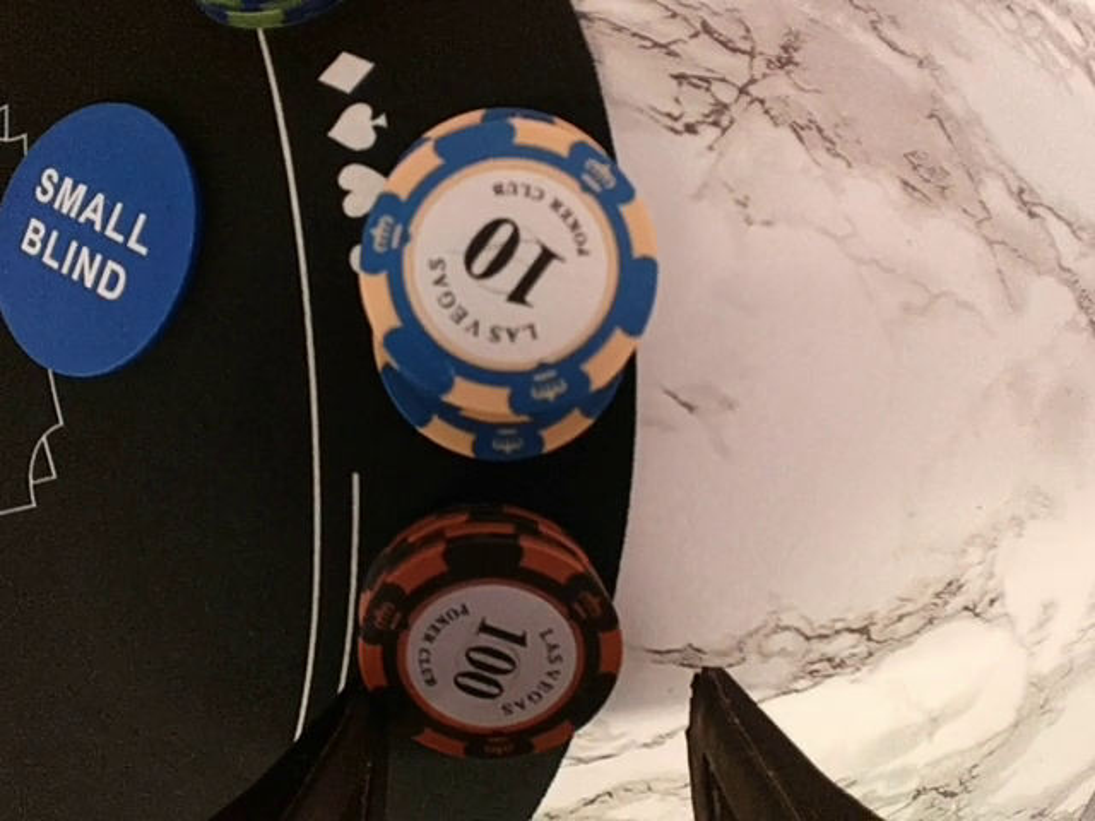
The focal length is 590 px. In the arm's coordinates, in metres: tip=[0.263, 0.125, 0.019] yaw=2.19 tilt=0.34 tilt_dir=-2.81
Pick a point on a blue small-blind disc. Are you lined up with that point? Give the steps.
Blue small-blind disc: at (100, 197)
Going straight down, the gripper lands at: (539, 706)
Offset right in the picture ≈ -0.075 m
Offset up in the picture ≈ 0.090 m
Picture right, in the arm's axes = (cos(yaw), sin(yaw)) = (cos(2.19), sin(2.19)) = (-0.580, 0.814)
Picture up, in the arm's axes = (-sin(yaw), cos(yaw)) = (-0.814, -0.580)
Move = offset right · picture right + offset up · picture up = -0.075 · (-0.580, 0.814) + 0.090 · (-0.814, -0.580) = (-0.030, -0.113) m
Target = tip + move = (0.263, 0.125) + (-0.030, -0.113) = (0.233, 0.012) m
Length of the move = √((-0.030)² + (-0.113)²) = 0.117 m
Lined up (within 0.02 m)? 0.117 ≥ 0.02, so no
